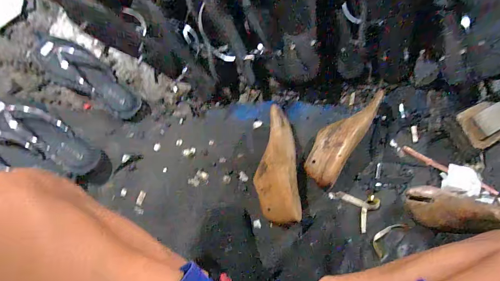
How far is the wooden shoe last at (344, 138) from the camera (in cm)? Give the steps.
Edges: (381, 89), (320, 187)
Real size ≈ 23.8 cm
Size in pixels = √((381 − 320)² + (187 − 89)²) = 115 px
Focal length ≈ 280 px
Depth = focal length × real size ÷ size in pixels = 280 × 23.8 ÷ 115 = 57.9 cm
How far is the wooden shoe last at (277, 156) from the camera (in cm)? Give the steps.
Edges: (271, 105), (283, 224)
Real size ≈ 23.9 cm
Size in pixels = √((283 − 271)² + (224 − 105)²) = 120 px
Depth = focal length × real size ÷ size in pixels = 280 × 23.9 ÷ 120 = 55.8 cm
